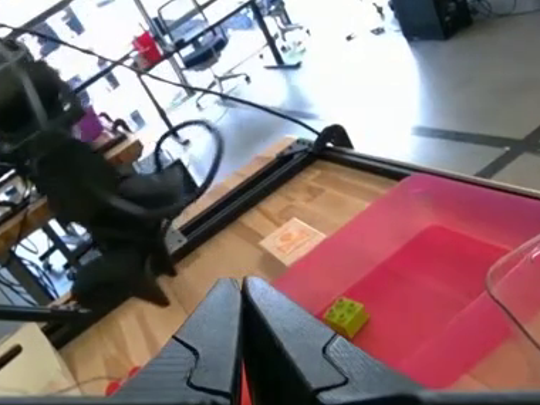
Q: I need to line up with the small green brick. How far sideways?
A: right 13.4 centimeters
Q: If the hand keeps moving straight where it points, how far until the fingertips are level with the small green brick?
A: 31.6 centimeters
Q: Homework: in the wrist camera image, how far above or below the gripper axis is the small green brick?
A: down 19.9 centimeters
